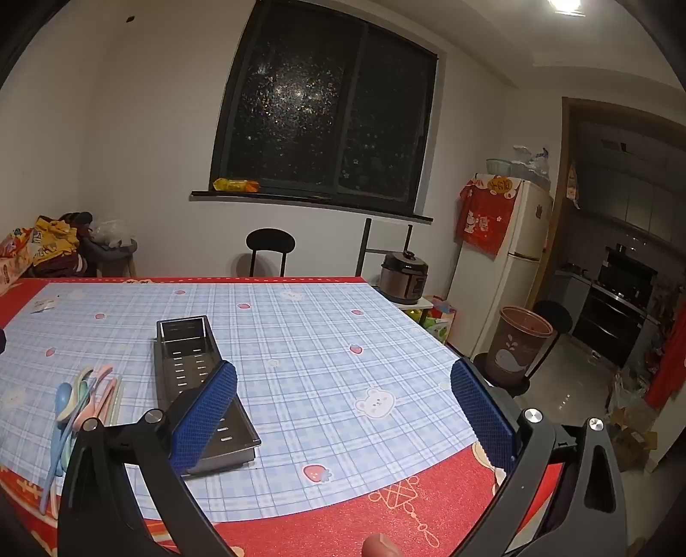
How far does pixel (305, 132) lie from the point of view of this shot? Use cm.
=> That's 140 centimetres.
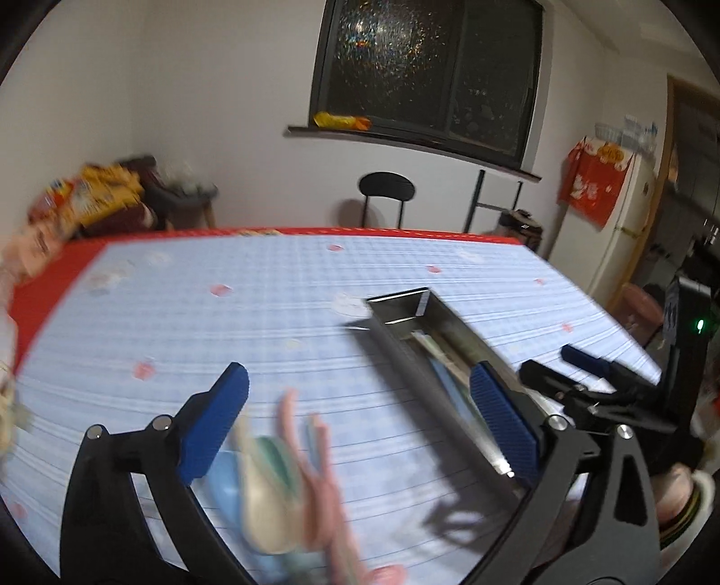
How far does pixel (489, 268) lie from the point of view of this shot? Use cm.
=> That's 54 centimetres.
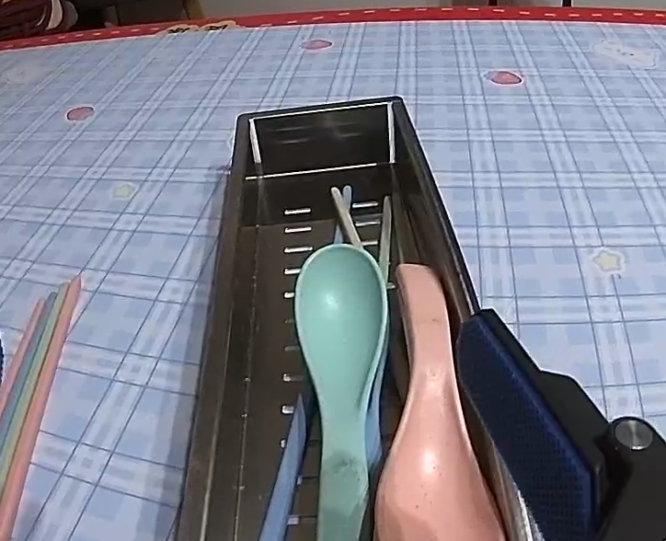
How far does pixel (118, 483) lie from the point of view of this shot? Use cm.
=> That's 20 centimetres.
